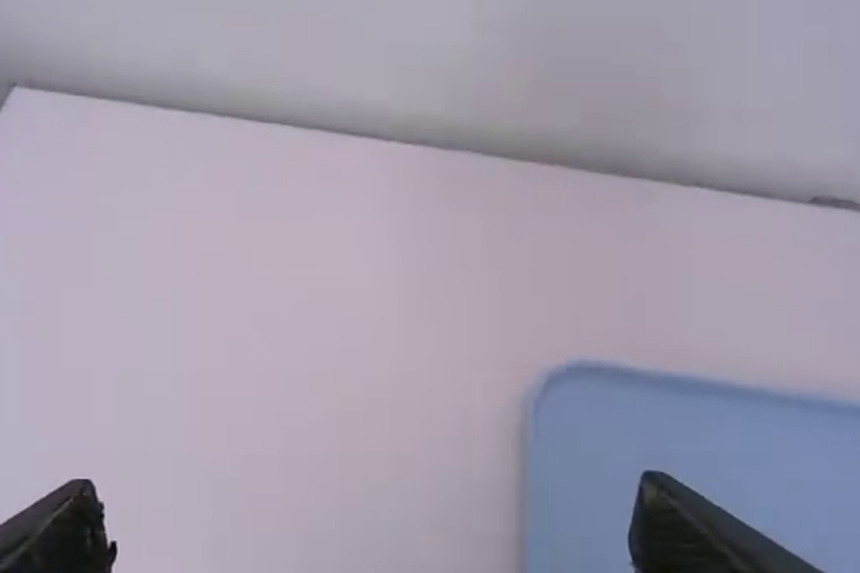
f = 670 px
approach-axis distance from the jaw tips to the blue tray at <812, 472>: 18 centimetres.
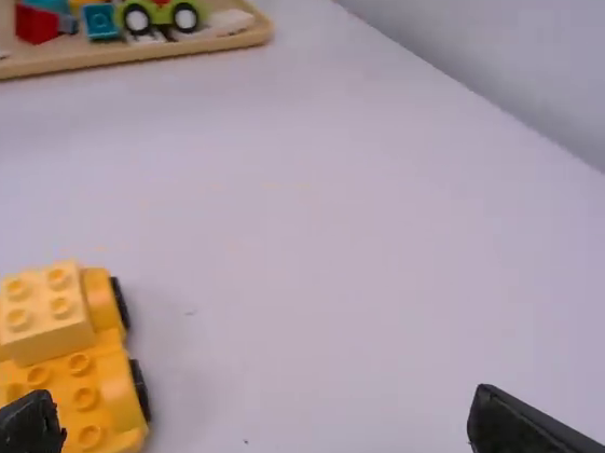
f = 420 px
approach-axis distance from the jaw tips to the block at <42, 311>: 7 centimetres.
